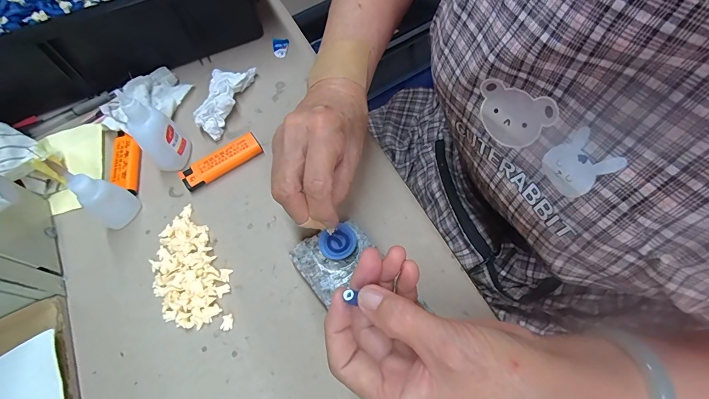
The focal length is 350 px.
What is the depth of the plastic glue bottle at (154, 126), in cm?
32.2
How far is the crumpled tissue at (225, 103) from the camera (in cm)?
38.3
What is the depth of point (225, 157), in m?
0.341
